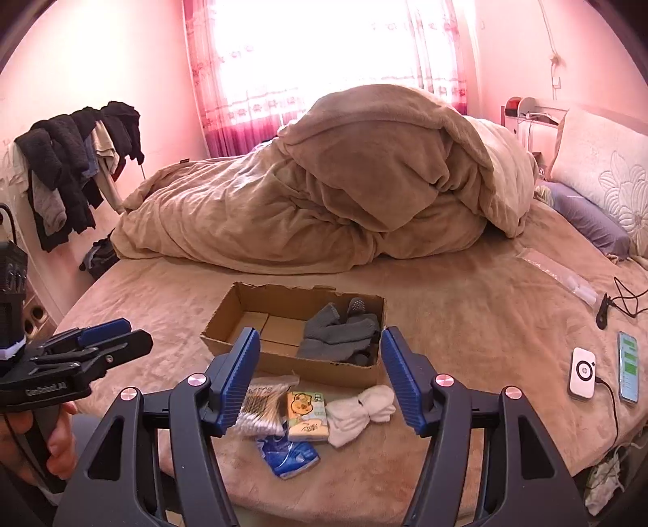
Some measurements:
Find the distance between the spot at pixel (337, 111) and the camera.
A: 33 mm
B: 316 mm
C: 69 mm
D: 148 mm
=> B
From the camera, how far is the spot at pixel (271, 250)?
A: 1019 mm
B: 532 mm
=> B
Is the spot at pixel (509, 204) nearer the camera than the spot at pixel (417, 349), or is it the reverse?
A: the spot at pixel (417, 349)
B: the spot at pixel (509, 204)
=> A
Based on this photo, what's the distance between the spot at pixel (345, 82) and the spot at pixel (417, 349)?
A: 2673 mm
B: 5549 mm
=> A
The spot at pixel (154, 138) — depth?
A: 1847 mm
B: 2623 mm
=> A
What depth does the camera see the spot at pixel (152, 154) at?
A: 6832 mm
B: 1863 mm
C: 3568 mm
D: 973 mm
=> B
